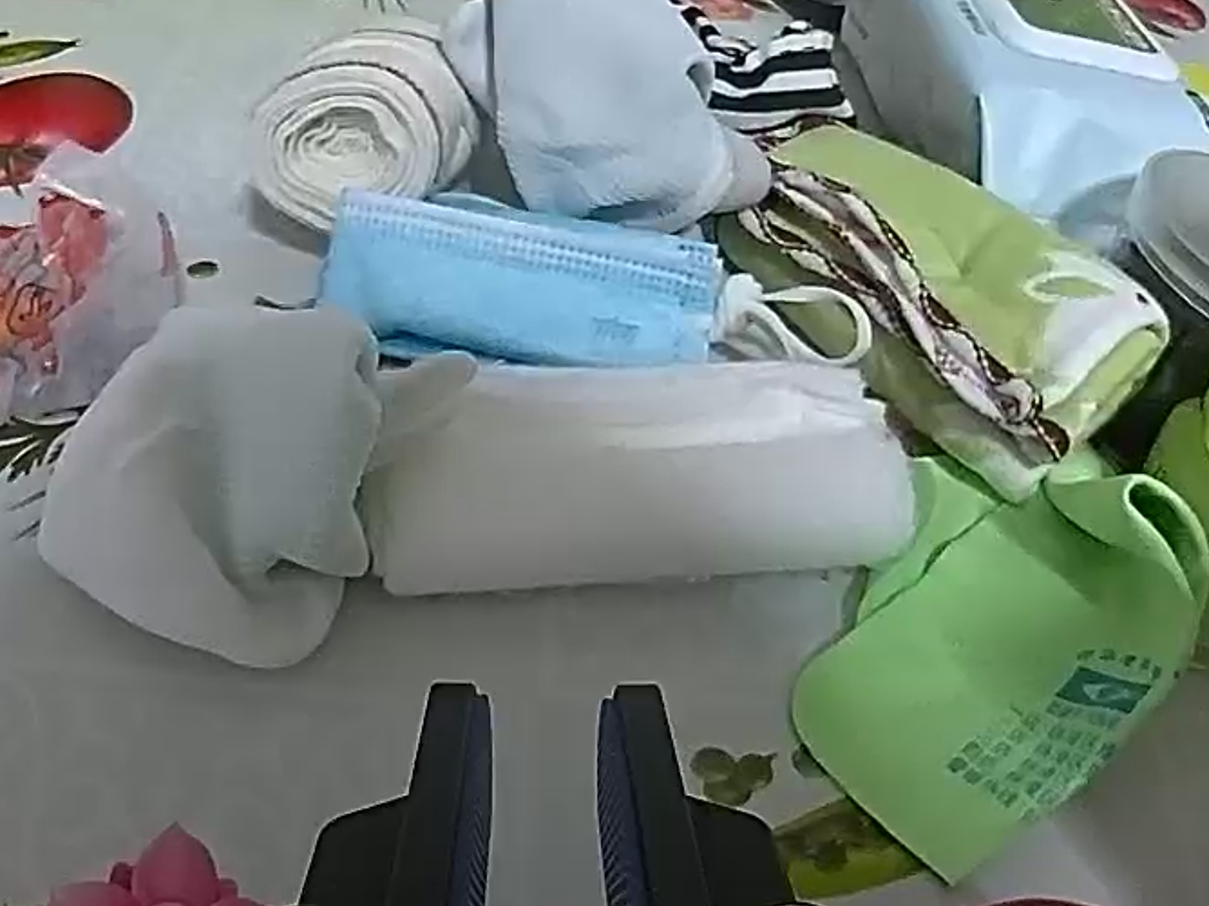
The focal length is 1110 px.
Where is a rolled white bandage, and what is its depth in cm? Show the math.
Position in the image: (359, 138)
Edge pixels: (251, 173), (458, 83)
Apparent size = √((458 − 251)² + (173 − 83)²) = 226 px
Real size ≈ 5.2 cm
Distance = focal length × real size ÷ apparent size = 1110 × 5.2 ÷ 226 = 25.5 cm
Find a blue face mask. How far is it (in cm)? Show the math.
Position in the image: (522, 292)
Edge pixels: (326, 268), (765, 300)
Apparent size = √((765 − 326)² + (300 − 268)²) = 440 px
Real size ≈ 9.4 cm
Distance = focal length × real size ÷ apparent size = 1110 × 9.4 ÷ 440 = 23.7 cm
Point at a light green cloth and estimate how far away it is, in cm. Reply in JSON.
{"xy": [1010, 671], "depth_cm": 19.3}
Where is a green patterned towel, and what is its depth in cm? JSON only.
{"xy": [974, 292], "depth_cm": 23.0}
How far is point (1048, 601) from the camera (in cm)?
20.4
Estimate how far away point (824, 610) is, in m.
0.209
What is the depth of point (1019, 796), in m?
0.172
